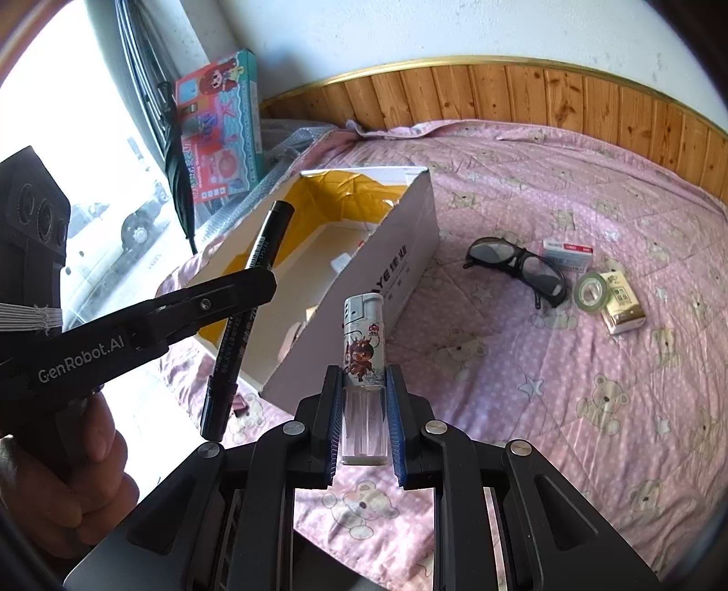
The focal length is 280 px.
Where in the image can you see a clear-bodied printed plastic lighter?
(363,346)

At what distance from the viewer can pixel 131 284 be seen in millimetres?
2923

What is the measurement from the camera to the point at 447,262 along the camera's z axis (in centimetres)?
36.5

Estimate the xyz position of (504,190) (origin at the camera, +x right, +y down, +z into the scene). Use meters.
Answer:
(0.257, -0.198, 0.427)

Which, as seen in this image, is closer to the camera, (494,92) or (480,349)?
(480,349)

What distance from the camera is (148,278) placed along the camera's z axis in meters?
2.898

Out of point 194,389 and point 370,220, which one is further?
point 370,220

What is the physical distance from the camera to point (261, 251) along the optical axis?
13.7 centimetres

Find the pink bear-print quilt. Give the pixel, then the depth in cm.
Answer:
(569, 364), 22.5 cm

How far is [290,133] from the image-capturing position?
0.697 m

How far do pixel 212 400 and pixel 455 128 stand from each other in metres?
0.744

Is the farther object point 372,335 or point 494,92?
point 494,92

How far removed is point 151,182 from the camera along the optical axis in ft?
10.395

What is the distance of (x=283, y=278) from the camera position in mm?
444

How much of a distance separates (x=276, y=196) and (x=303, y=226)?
78 millimetres

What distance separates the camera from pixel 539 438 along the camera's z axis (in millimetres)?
196

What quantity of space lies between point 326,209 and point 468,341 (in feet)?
1.056

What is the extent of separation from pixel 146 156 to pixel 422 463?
1.384 m

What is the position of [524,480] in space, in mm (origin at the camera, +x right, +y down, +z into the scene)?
(41, 45, 51)
